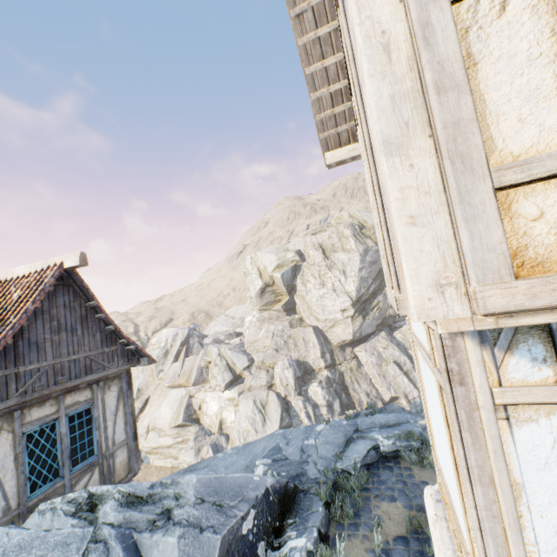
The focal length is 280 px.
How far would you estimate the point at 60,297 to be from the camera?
665 centimetres

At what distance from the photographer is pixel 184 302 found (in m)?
69.4

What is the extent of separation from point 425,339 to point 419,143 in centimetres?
207

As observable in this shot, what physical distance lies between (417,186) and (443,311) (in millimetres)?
610

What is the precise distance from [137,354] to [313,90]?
8313mm

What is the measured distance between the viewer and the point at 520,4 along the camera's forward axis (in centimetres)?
121

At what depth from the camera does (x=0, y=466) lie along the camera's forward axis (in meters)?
5.21

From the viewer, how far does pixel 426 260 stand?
1334 mm

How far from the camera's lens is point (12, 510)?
5254 mm

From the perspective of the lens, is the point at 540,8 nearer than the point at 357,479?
Yes

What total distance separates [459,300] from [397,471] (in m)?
7.01

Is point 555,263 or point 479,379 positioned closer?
point 555,263

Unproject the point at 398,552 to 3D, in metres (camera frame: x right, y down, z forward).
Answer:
(1.92, 4.39, 4.46)

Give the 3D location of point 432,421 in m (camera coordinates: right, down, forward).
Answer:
(2.02, 1.87, 3.63)

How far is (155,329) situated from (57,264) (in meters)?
48.5

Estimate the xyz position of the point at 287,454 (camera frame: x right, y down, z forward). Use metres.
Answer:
(0.24, 4.62, 7.30)

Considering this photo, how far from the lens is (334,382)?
28.7m

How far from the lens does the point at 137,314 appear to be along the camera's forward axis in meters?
64.9

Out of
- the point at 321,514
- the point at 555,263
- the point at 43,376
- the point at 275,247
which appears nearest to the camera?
the point at 555,263

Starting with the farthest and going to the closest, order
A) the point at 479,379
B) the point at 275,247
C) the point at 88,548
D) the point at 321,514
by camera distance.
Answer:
the point at 275,247
the point at 321,514
the point at 88,548
the point at 479,379

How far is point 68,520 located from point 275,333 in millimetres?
29444

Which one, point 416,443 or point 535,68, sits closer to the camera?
point 535,68

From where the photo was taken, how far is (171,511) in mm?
4281
